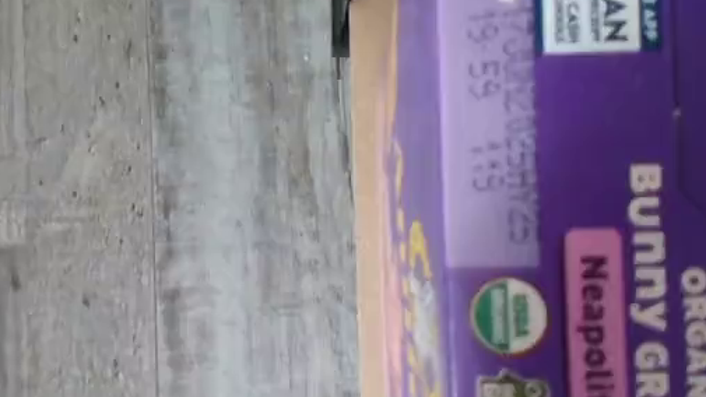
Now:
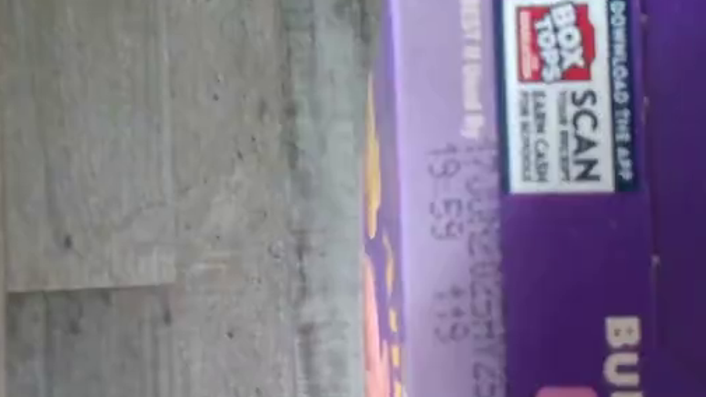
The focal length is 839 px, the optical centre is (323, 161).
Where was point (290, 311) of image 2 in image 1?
[153, 274]
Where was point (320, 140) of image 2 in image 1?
[192, 86]
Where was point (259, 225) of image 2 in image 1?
[121, 181]
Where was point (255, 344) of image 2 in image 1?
[114, 312]
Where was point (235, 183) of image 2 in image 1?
[95, 134]
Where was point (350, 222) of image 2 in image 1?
[223, 178]
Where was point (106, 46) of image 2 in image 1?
out of view
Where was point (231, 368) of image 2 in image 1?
[86, 338]
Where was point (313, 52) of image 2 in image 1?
out of view
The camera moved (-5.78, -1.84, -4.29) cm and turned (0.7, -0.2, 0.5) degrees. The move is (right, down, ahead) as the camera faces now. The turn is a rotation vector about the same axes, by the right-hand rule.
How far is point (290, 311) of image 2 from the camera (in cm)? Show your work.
Match in image 1: (153, 274)
Lens distortion: small
With the camera's turn undone = (153, 274) rotated by (-0.7, 0.2, -0.5) degrees = (157, 286)
Parallax in x = 157 - 290 = -133 px
Pixels from centre = 157 - 323 = -166 px
Depth = (focal length × move right - pixels from centre × move ahead) / parallax = (839 × (-5.78) - (-166) × (-4.29)) / (-133) = (-4849.42 - 712.14) / (-133) = -5561.56 / (-133) = 41.8 cm
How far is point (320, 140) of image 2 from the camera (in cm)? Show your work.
Match in image 1: (192, 86)
Lens distortion: small
With the camera's turn undone = (192, 86) rotated by (-0.7, 0.2, -0.5) degrees = (195, 97)
Parallax in x = 195 - 320 = -125 px
Pixels from centre = 195 - 323 = -128 px
Depth = (focal length × move right - pixels from centre × move ahead) / parallax = (839 × (-5.78) - (-128) × (-4.29)) / (-125) = (-4849.42 - 549.12) / (-125) = -5398.54 / (-125) = 43.2 cm
